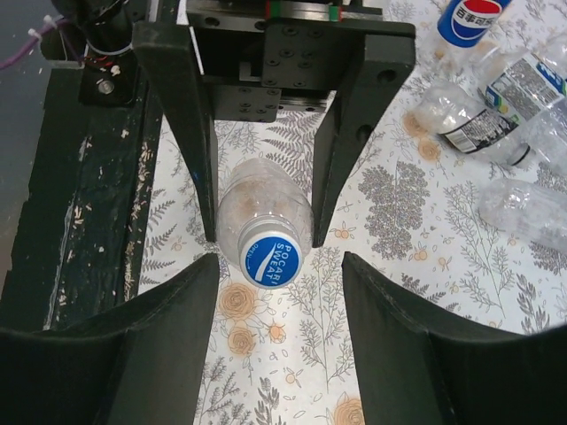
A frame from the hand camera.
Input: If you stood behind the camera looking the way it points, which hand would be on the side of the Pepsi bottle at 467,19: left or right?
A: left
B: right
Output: B
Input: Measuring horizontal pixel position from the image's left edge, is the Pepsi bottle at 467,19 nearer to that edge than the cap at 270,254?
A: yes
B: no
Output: B
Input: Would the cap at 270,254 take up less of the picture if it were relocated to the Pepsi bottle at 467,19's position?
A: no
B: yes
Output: B
